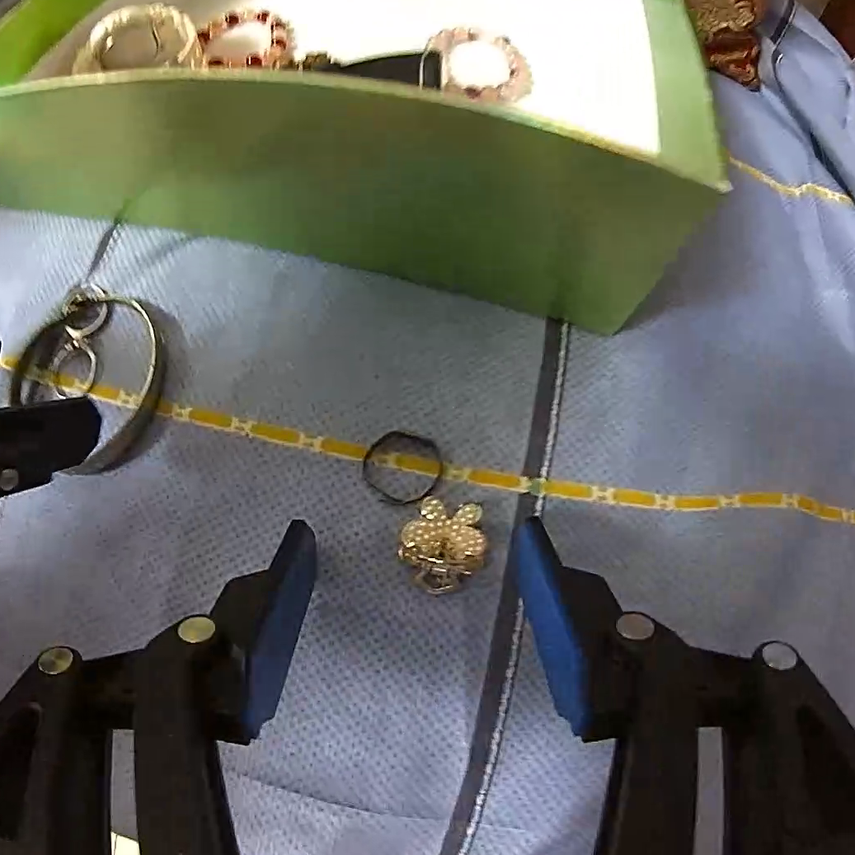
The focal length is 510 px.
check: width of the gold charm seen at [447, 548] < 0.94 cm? No.
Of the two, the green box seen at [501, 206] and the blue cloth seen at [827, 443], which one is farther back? The blue cloth.
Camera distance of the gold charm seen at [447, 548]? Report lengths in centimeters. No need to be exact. 12 cm.
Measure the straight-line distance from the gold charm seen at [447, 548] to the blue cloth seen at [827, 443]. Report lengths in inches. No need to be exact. 6 in.
